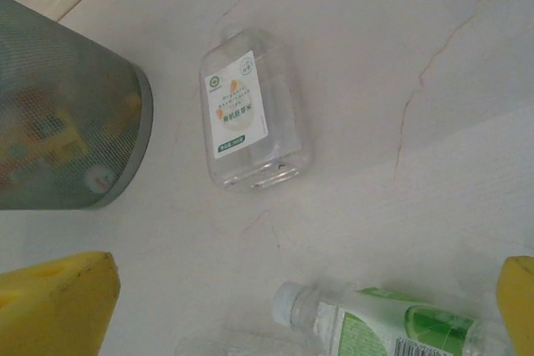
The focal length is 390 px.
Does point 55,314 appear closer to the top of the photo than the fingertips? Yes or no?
No.
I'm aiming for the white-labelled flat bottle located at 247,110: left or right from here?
Left!
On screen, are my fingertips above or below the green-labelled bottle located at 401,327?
The fingertips appear above the green-labelled bottle located at 401,327 in the frame.
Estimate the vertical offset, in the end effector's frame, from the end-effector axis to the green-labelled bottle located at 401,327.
Go 132 mm down.
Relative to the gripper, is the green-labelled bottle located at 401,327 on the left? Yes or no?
No.
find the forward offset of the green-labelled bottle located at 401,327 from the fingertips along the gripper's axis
I'd say 84 mm.
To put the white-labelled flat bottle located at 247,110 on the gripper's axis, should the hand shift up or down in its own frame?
The gripper should go down.
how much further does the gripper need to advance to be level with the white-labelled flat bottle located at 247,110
Approx. 240 mm.
